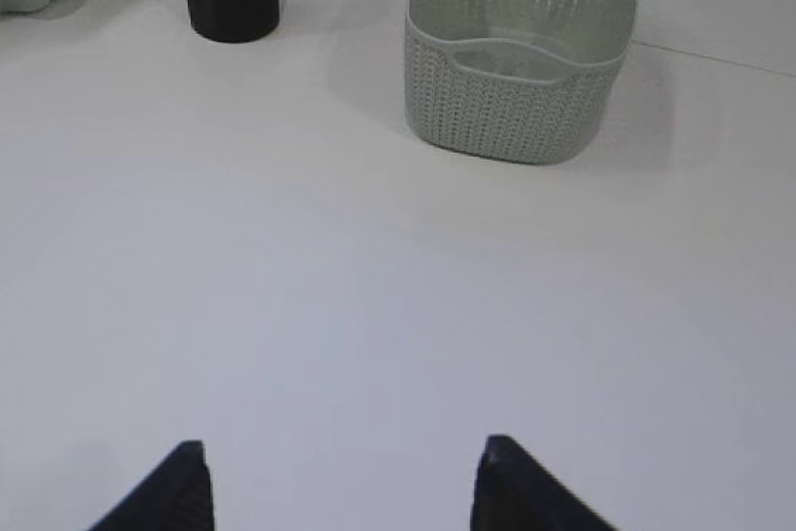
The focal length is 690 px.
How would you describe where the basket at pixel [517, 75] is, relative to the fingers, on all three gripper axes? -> right: 12.2 cm / up: 2.6 cm / forward: 37.4 cm
